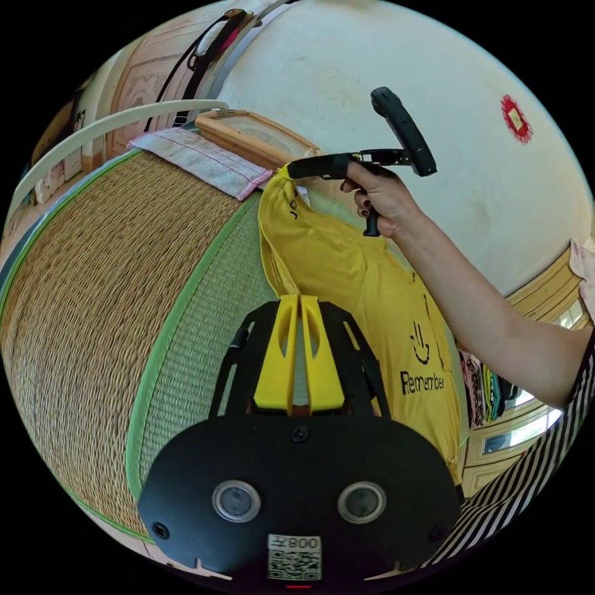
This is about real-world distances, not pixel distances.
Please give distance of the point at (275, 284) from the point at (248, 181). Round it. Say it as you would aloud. nine inches
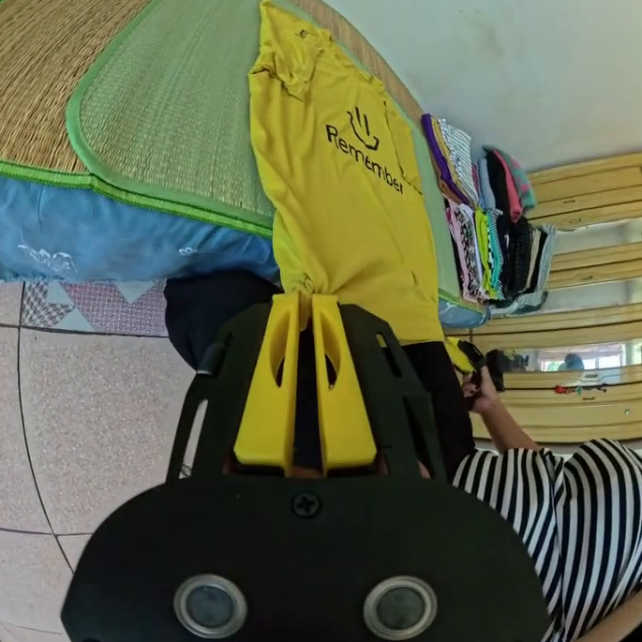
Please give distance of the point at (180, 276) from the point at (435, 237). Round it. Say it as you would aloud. thirty-two inches
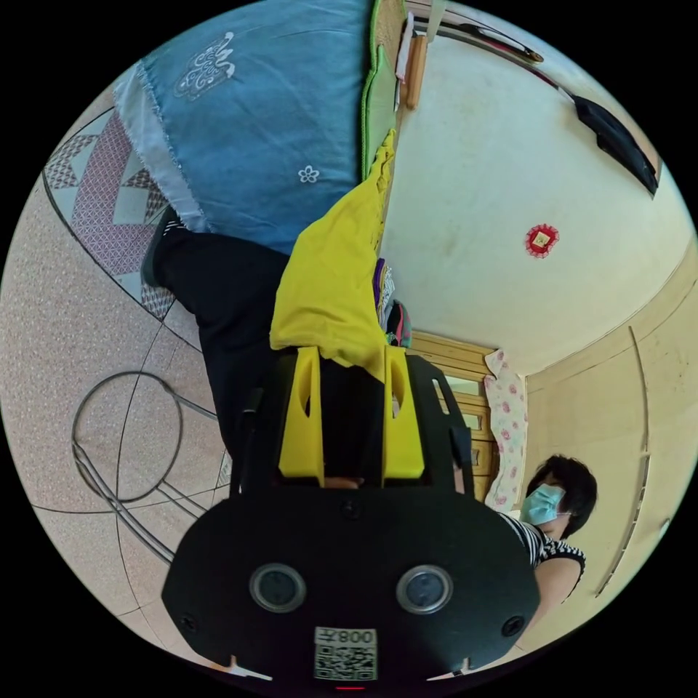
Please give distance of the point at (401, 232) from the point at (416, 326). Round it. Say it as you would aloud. forty-nine inches
